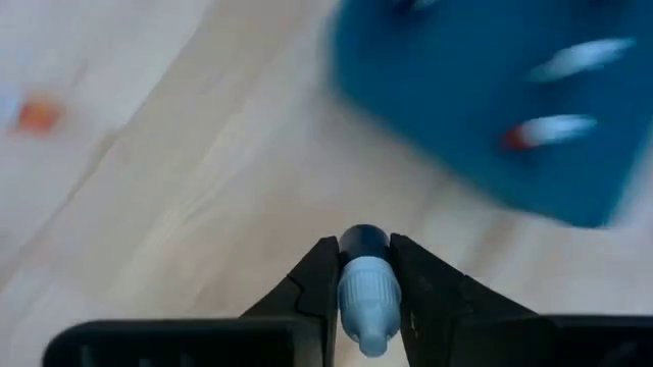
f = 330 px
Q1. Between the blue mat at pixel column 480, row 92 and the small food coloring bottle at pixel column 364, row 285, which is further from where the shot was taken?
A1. the blue mat

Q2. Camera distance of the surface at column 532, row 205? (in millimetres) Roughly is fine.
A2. 201 millimeters

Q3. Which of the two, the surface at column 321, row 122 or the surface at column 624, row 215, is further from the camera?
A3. the surface at column 624, row 215

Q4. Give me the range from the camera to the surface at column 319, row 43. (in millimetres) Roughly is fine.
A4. 218 millimeters

